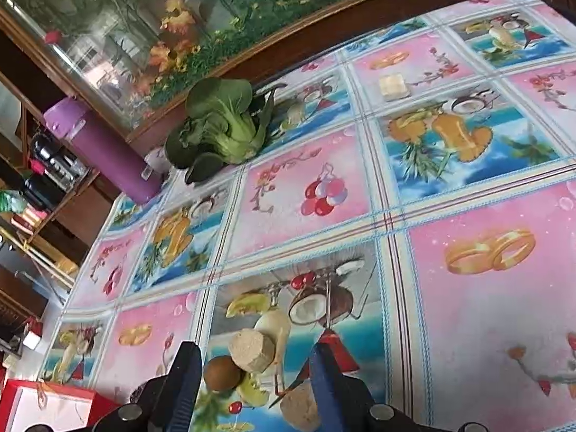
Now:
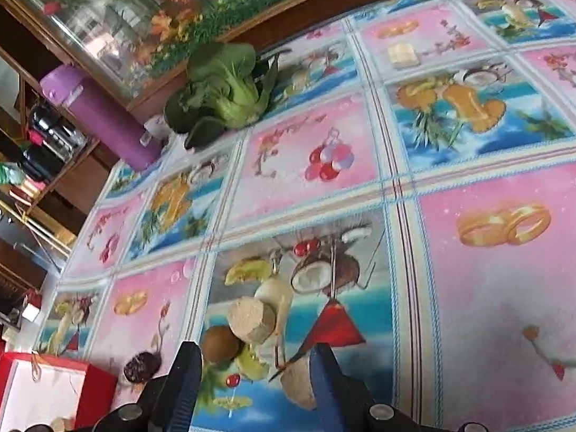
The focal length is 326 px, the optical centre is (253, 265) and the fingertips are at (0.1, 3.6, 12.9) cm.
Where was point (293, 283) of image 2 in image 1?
[290, 315]
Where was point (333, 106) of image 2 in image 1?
[328, 140]
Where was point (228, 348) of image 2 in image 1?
[230, 378]
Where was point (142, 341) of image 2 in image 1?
[147, 372]
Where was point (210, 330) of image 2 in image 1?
[212, 361]
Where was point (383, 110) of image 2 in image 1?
[375, 143]
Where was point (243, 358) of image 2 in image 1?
[244, 386]
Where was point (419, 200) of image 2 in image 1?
[409, 232]
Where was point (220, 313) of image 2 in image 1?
[222, 344]
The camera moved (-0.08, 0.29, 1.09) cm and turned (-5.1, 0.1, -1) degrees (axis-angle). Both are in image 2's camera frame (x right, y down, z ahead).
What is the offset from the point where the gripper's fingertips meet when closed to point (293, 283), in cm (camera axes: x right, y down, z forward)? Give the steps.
In image 1: (290, 315)
Lens distortion: small
Without the rotation = (290, 315) rotated by (5.1, -0.1, 1) degrees = (288, 286)
Disparity in x = 288 - 293 = -5 px, too small to triangulate
Depth by eye: about 18.6 cm
Right of the camera = (x - centre x) * depth / focal length = (293 - 253) * 18.6 / 326 = 2.3 cm
Down from the camera = (y - centre y) * depth / focal length = (283 - 265) * 18.6 / 326 = 1.0 cm
Offset = (right, down, depth) - fingertips = (2.3, 1.0, 18.6) - (0.1, 3.6, 12.9) = (2.2, -2.6, 5.7) cm
Between the fingers? no
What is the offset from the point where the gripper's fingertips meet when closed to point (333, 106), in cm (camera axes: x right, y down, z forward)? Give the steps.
In image 1: (328, 140)
Lens distortion: too large to triangulate
Depth by eye: about 26.5 cm
Right of the camera: about 7.3 cm
Down from the camera: about -14.5 cm
Offset = (right, down, depth) - fingertips = (7.3, -14.5, 26.5) - (0.1, 3.6, 12.9) = (7.2, -18.1, 13.6) cm
Between the fingers? no
